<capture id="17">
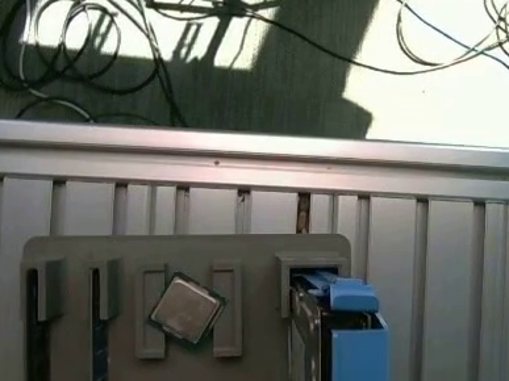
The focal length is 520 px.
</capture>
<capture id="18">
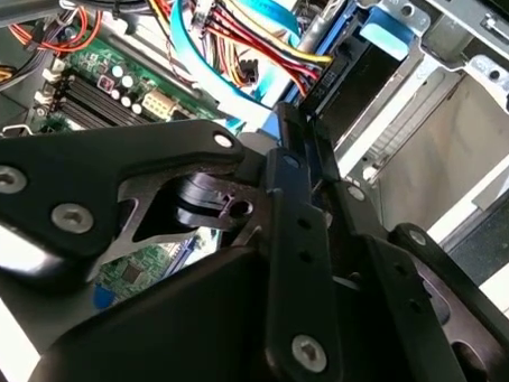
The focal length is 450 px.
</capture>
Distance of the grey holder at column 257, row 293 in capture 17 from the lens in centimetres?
33.0 centimetres
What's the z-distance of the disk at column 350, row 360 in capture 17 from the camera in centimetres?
18.0 centimetres
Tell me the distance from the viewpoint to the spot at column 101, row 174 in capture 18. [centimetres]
8.4 centimetres
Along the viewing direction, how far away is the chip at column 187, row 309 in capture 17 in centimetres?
32.1 centimetres
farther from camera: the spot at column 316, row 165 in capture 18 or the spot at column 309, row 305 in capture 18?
the spot at column 316, row 165 in capture 18
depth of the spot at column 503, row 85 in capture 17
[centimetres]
121.1 centimetres
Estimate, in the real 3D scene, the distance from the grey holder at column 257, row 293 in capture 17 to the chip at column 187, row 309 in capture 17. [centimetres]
4.5 centimetres
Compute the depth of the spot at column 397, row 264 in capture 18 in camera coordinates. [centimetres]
9.6 centimetres
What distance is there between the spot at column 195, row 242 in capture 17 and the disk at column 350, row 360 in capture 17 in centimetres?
17.4 centimetres
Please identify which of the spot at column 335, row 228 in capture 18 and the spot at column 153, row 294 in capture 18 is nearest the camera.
the spot at column 153, row 294 in capture 18
